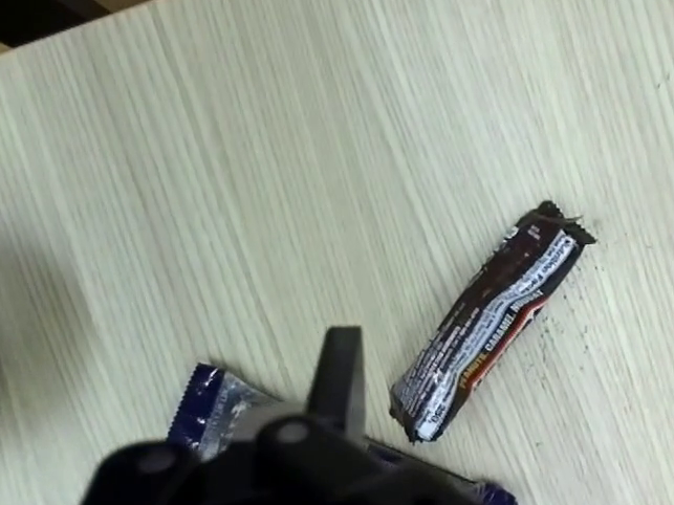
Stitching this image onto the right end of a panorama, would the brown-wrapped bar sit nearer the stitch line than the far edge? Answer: no
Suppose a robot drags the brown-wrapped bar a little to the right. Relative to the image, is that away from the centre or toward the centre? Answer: away from the centre
